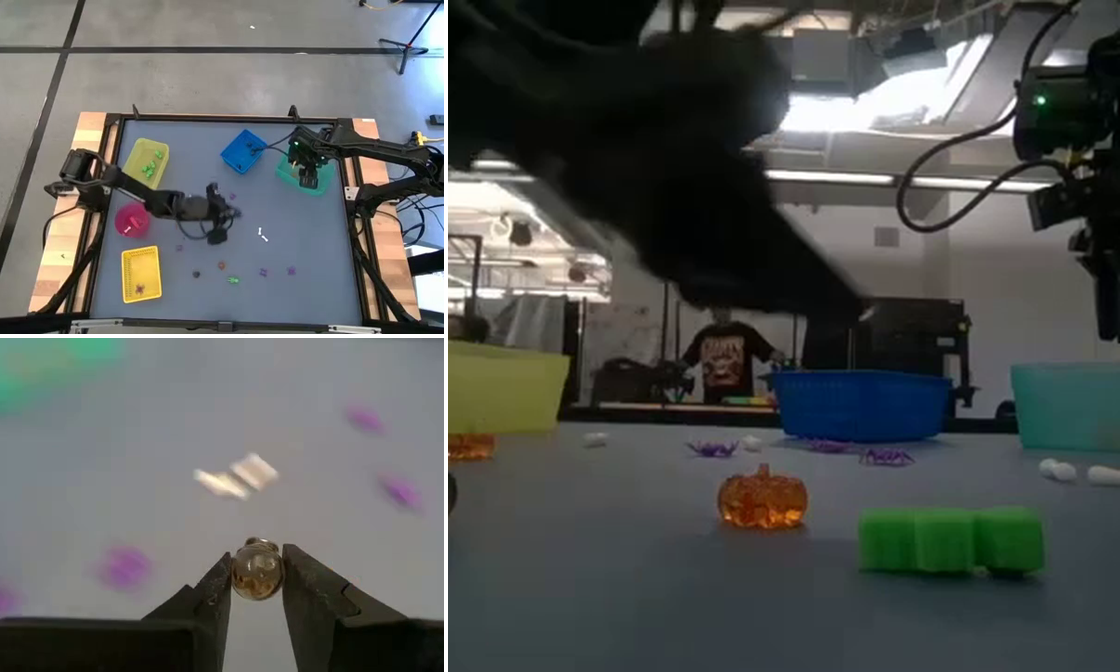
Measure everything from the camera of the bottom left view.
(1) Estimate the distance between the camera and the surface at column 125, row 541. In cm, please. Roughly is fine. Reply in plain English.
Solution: The surface at column 125, row 541 lies at roughly 19 centimeters from the camera.
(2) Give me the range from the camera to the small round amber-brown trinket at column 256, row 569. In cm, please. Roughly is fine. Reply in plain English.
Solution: Along the camera's viewing axis, the small round amber-brown trinket at column 256, row 569 is 10 centimeters out.
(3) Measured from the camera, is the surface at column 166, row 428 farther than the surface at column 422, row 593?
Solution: Yes.
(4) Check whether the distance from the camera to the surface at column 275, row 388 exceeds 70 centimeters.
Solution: No.
